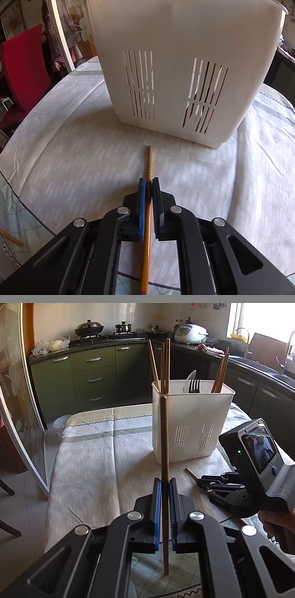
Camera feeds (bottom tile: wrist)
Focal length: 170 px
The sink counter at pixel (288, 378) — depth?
approximately 0.827 m
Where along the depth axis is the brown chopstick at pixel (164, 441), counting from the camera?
approximately 0.123 m
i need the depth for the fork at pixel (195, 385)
approximately 0.299 m
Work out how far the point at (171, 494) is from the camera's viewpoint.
approximately 0.104 m
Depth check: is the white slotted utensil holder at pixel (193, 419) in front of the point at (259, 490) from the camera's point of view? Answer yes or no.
no
